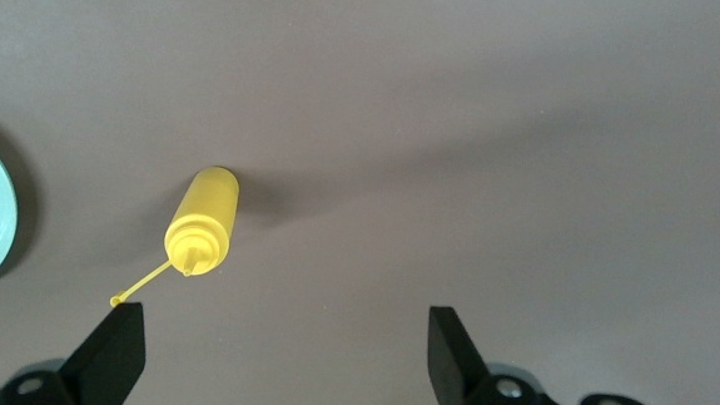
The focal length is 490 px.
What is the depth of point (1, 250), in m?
0.471
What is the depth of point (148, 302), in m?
0.519
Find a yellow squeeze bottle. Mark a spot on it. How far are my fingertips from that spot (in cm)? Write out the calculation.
Where the fingertips would meet: at (290, 316), depth ≈ 16.4 cm
Yellow squeeze bottle: at (200, 228), depth ≈ 35.6 cm
Forward = object depth - fingertip depth = 35.6 - 16.4 = 19.2 cm
Right of the fingertips ≈ -7.8 cm
Down from the fingertips ≈ 0.6 cm
Straight-line distance = sqrt(forward^2 + right^2 + down^2) = sqrt(19.2^2 + (-7.8)^2 + 0.6^2) = 20.7 cm
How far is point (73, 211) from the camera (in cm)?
49.0
